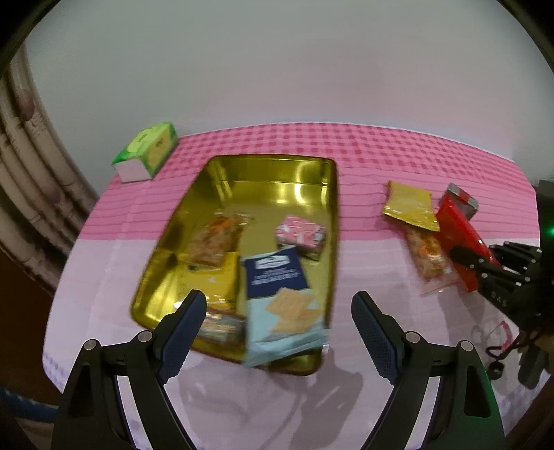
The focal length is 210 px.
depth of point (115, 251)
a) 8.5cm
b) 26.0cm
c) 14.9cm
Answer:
b
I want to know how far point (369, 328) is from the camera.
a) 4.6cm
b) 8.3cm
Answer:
b
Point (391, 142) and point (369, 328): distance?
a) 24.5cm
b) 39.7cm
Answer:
b
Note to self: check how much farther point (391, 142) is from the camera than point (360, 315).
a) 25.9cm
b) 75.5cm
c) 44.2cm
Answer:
a
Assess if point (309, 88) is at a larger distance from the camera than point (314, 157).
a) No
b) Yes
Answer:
b
